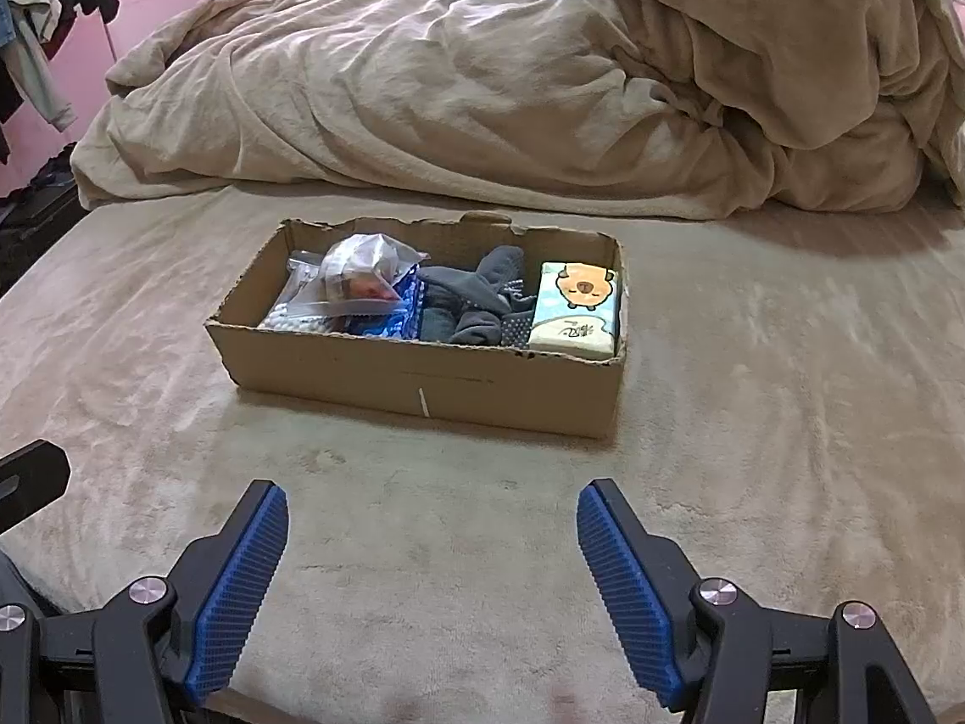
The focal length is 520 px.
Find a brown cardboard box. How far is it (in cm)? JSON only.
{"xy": [508, 387], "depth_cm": 28.0}
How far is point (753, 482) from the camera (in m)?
0.258
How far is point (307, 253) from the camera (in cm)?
39.8
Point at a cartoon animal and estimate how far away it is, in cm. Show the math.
Location: (583, 284)
Opposite edges: (557, 282), (612, 289)
Apparent size = sqrt((612 - 557)^2 + (289 - 282)^2) = 55 px
Real size: about 3.3 cm
Distance = focal length * real size / apparent size = 520 * 3.3 / 55 = 31.2 cm
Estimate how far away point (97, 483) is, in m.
0.317
